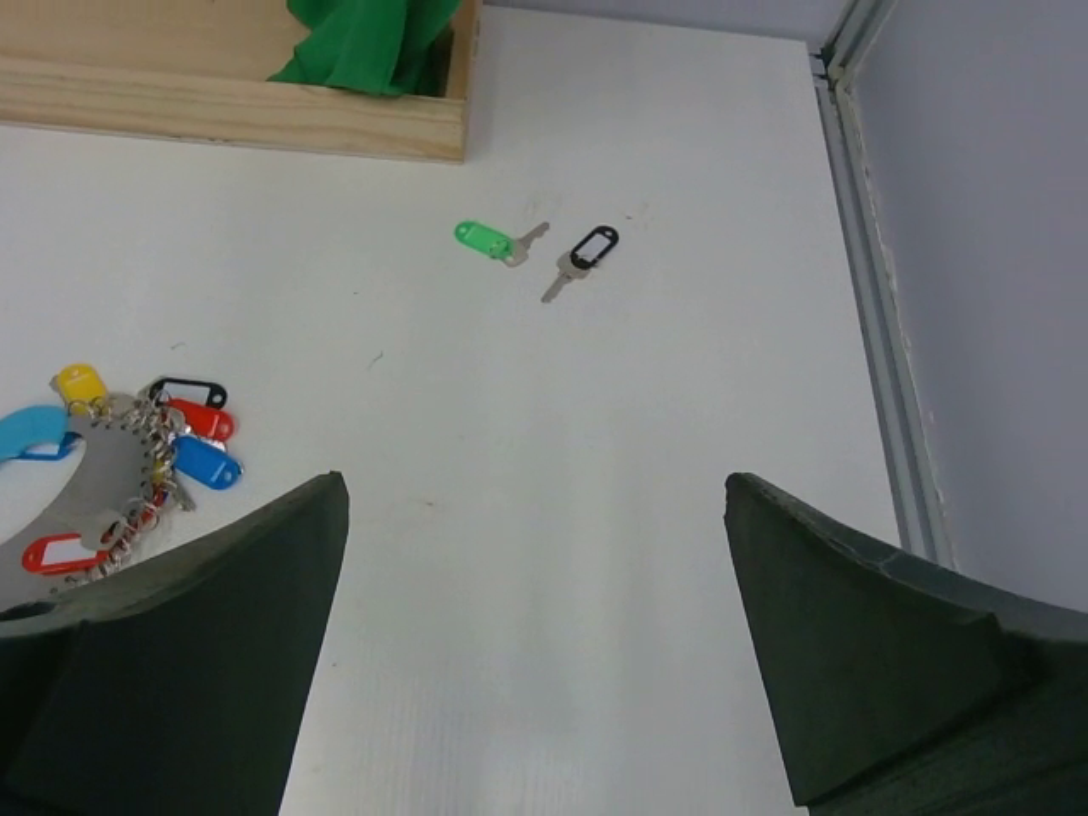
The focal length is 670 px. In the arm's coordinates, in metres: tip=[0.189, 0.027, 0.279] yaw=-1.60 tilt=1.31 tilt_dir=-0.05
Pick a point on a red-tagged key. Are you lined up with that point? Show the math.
Red-tagged key: pixel (209, 424)
Where the gripper would land if lowered vertically: (502, 626)
Error right in the picture ~ -0.193 m
Error up in the picture ~ 0.121 m
Picture right, in the arm's axes = (cos(yaw), sin(yaw)) = (cos(-1.60), sin(-1.60)) = (-0.029, -1.000)
Picture up, in the arm's axes = (-sin(yaw), cos(yaw)) = (1.000, -0.029)
Move = error right * picture right + error up * picture up = -0.193 * (-0.029, -1.000) + 0.121 * (1.000, -0.029) = (0.127, 0.189) m
Target = tip + move = (0.189, 0.027) + (0.127, 0.189) = (0.316, 0.216) m
Length of the move = sqrt(0.127**2 + 0.189**2) = 0.228 m
Lined up (within 0.02 m)? 0.228 >= 0.02, so no
